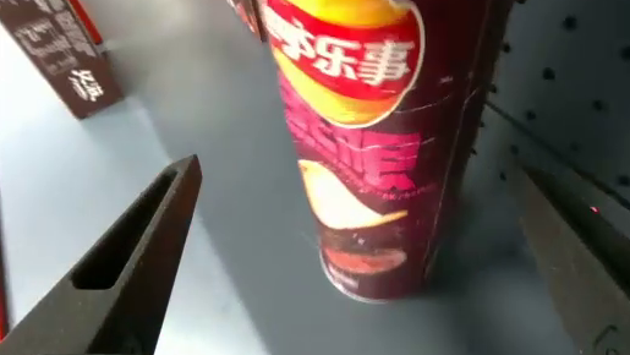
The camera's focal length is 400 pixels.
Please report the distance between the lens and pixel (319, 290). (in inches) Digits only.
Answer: 9.6
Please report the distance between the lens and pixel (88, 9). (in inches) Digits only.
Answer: 18.8
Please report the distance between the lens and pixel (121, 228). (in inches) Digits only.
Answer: 3.6
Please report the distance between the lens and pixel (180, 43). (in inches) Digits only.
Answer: 16.8
